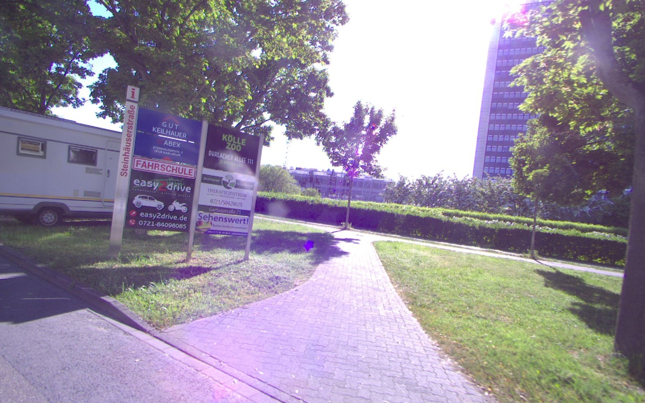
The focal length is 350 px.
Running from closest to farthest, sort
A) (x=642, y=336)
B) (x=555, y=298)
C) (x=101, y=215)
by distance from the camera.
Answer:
(x=642, y=336) < (x=555, y=298) < (x=101, y=215)

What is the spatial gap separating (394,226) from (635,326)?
803 inches

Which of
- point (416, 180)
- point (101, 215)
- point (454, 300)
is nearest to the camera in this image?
point (454, 300)

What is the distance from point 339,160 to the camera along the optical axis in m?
21.6

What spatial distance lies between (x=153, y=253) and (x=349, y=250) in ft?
21.6

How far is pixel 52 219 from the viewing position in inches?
382

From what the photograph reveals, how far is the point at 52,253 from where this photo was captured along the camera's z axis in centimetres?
688

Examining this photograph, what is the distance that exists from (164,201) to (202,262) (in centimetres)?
145

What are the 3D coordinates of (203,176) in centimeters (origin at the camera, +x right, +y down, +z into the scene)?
(-251, -50, 744)

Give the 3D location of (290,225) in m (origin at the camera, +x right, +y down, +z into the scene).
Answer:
(-1.81, 1.26, 19.54)

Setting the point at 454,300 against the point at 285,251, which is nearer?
the point at 454,300

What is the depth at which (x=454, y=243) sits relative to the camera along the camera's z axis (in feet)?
72.0

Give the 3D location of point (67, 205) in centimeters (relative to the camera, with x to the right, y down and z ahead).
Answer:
(-719, 10, 988)

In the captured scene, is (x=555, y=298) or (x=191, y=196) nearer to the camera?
(x=191, y=196)

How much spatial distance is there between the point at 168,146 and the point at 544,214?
127 feet

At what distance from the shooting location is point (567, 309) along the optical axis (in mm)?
7054

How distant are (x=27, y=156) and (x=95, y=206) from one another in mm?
2055

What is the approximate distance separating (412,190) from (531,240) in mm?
23316

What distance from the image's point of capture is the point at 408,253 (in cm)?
1370

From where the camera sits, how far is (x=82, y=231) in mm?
9497

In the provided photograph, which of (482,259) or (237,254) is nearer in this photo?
(237,254)

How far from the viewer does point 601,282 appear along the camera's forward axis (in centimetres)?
1309

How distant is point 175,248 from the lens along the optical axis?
8.86m
